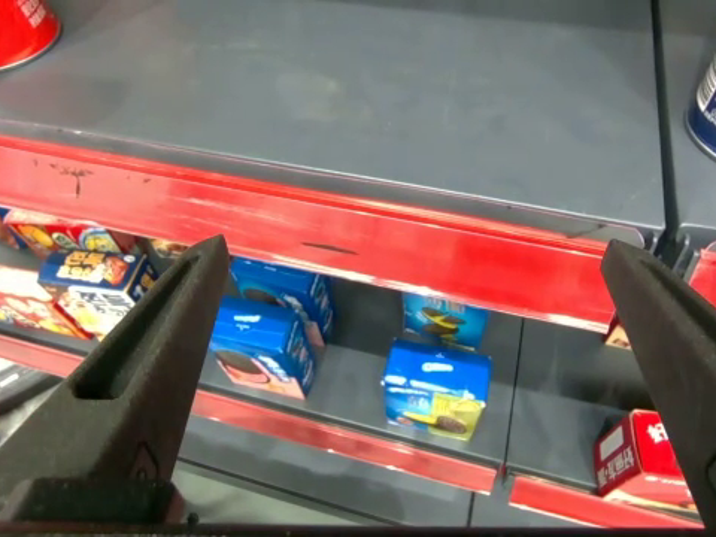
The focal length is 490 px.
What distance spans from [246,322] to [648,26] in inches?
16.44

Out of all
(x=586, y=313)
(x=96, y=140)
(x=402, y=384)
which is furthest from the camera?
(x=402, y=384)

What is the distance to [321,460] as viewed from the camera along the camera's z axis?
0.833 meters

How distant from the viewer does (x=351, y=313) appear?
0.645 meters

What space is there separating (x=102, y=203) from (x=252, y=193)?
9.2cm

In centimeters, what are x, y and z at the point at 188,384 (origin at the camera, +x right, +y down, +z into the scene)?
(-3.3, 2.3, 9.9)

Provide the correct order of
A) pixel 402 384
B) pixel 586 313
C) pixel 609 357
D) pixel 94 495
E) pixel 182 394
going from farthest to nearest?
pixel 609 357 → pixel 402 384 → pixel 586 313 → pixel 182 394 → pixel 94 495

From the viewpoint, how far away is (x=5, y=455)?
0.069 meters

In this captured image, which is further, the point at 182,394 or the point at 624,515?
the point at 624,515

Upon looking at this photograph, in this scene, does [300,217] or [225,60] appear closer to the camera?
[300,217]

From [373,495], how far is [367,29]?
0.720 m

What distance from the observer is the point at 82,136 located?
0.257 meters

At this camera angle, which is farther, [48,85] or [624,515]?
[624,515]

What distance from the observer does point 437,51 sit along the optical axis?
0.873ft

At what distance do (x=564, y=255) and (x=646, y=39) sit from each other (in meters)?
0.150

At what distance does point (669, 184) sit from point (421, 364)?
307mm

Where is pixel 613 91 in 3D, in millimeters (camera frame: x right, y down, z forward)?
(128, -89, 236)

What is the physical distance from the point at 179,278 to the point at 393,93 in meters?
0.182

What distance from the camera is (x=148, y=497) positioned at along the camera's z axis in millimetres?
66

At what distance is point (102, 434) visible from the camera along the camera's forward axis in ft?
0.233

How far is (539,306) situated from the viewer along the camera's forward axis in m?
0.218

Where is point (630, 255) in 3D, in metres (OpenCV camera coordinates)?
(0.063, -0.003, 0.110)

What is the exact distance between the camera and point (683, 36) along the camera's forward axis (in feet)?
0.831
